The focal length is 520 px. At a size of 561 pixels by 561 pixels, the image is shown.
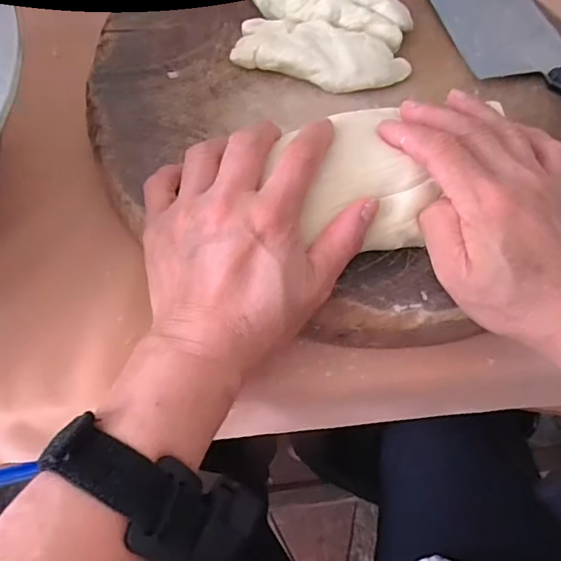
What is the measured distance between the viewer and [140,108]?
331mm

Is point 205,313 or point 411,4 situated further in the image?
point 411,4

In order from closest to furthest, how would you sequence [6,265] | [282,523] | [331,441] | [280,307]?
[280,307] → [6,265] → [331,441] → [282,523]

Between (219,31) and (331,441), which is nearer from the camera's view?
(219,31)

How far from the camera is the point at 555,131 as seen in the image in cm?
35.2

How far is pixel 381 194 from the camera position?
27.5 cm

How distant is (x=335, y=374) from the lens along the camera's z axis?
11.59 inches

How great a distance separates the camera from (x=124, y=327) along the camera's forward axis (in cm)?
29.5

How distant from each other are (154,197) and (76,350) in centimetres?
9.5

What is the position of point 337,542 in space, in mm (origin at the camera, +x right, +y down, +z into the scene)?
(96, 443, 886)

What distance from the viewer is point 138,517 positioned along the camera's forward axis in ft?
0.630

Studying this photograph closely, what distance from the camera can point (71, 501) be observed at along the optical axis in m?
0.188

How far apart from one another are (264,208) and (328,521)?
81.0 centimetres

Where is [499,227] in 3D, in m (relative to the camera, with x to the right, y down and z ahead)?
(0.102, -0.024, 0.243)

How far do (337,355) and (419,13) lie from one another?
0.896 feet

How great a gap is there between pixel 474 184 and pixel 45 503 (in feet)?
0.741

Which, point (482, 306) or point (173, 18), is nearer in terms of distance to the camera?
point (482, 306)

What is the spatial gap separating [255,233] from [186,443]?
0.096 meters

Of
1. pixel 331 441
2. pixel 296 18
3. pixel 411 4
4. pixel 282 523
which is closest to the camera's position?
pixel 296 18

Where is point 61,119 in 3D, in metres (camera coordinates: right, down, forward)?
(-0.166, -0.123, 0.398)

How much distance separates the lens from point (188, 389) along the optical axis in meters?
0.219

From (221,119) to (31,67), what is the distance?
181 mm

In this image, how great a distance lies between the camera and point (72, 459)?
0.643 feet
